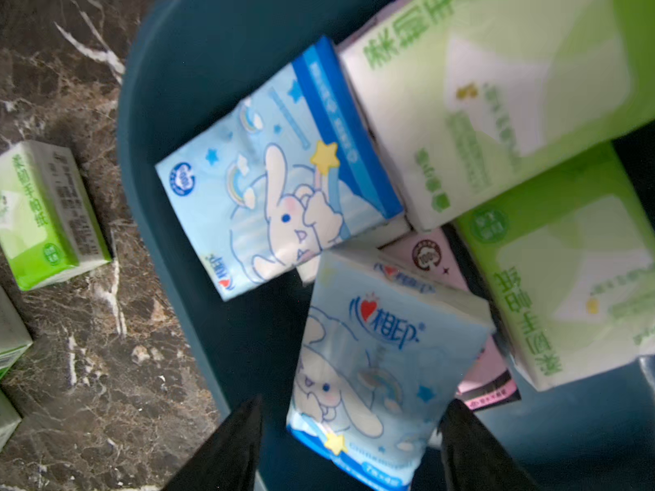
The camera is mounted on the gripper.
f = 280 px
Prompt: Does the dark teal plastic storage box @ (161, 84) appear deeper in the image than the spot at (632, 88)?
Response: yes

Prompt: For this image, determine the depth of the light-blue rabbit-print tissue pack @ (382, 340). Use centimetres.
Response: The depth is 8 centimetres.

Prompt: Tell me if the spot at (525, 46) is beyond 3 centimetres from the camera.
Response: yes

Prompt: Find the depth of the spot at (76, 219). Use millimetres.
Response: It's 187 millimetres away.

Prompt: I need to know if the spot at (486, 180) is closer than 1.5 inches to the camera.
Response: no

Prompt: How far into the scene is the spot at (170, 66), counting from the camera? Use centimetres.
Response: The depth is 9 centimetres.

